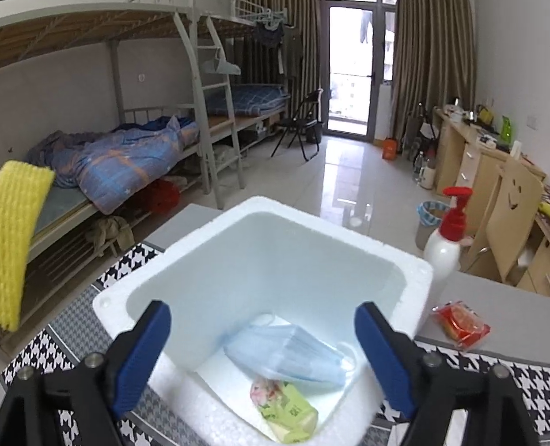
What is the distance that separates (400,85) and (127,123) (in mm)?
3142

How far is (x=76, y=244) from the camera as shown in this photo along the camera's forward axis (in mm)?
1443

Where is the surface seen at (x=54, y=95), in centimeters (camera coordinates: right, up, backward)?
(-173.3, 104.1, -142.9)

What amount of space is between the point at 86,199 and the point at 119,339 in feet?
4.743

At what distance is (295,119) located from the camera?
2.897m

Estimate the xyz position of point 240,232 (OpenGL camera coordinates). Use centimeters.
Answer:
(-2.9, -0.8, -23.0)

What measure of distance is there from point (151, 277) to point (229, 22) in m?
2.604

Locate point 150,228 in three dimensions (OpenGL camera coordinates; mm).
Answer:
(-871, -36, -1758)

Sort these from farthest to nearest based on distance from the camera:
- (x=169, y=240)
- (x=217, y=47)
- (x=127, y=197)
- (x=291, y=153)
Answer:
(x=291, y=153)
(x=217, y=47)
(x=127, y=197)
(x=169, y=240)

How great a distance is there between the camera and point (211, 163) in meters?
1.815

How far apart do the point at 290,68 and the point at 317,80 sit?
428mm

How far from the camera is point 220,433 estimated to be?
0.286 feet

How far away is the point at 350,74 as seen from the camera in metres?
3.239

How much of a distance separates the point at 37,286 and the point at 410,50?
167.30 inches

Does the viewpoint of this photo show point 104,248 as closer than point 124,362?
No

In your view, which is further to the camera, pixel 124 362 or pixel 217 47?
pixel 217 47

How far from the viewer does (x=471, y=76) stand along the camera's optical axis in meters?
2.339

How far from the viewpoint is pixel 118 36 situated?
164.0 centimetres

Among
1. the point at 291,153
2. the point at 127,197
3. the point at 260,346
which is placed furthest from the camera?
the point at 291,153

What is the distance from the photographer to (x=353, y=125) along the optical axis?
11.890 feet

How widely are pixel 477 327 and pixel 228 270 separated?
0.328 metres

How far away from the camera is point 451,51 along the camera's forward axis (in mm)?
2346

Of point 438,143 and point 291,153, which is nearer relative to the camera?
point 438,143
